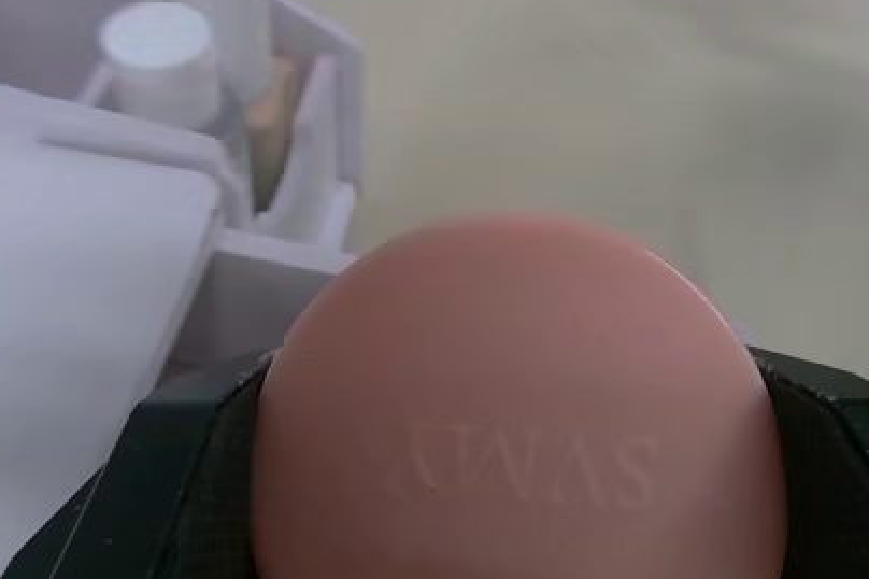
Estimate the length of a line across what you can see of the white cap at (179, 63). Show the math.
Real size ≈ 2.2 cm
Edges: (114, 80), (216, 54)
Size in the image = sqrt((216 - 114)^2 + (80 - 54)^2) = 105 px
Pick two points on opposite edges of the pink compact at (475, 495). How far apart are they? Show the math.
Real size ≈ 4.9 cm
Edges: (254, 495), (784, 495)
Size in the image = 784 - 254 = 530 px
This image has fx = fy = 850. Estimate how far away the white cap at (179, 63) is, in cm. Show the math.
Distance = focal length * real size / size in the image = 850 * 2.2 / 105 = 17.8 cm
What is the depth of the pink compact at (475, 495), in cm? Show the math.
Distance = focal length * real size / size in the image = 850 * 4.9 / 530 = 7.9 cm
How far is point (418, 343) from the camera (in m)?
0.08
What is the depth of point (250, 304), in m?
0.15
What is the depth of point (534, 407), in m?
0.08
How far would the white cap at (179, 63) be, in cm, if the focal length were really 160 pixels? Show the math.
Distance = focal length * real size / size in the image = 160 * 2.2 / 105 = 3.4 cm
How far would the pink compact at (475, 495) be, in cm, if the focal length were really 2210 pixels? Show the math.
Distance = focal length * real size / size in the image = 2210 * 4.9 / 530 = 20.4 cm
